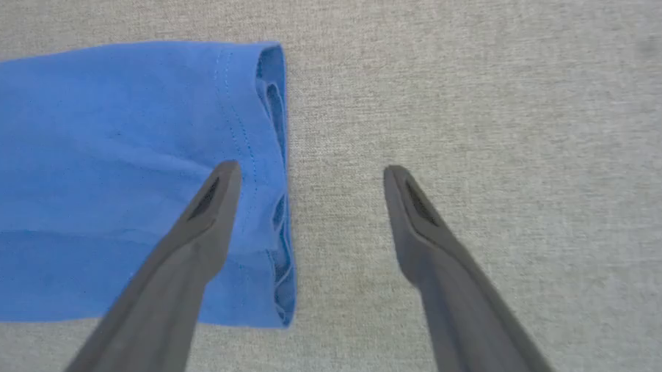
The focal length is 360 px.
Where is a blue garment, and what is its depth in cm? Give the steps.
Position in the image: (21, 167)
Endpoints: (60, 53), (60, 319)
Span in pixels = 319 - 53 = 266 px
Actual span ≈ 13.2 cm
Distance from the camera = focal length × actual span / span in pixels = 360 × 13.2 / 266 = 17.9 cm
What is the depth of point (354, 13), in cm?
16.0
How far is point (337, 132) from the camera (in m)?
0.157
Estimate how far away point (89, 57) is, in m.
0.170
